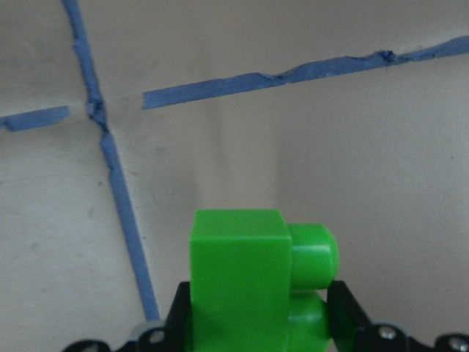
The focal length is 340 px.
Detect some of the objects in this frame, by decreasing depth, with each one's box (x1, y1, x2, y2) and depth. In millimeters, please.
- blue tape strip: [0, 106, 70, 131], 210 mm
- blue tape strip: [62, 0, 159, 320], 209 mm
- blue tape strip: [143, 36, 469, 109], 207 mm

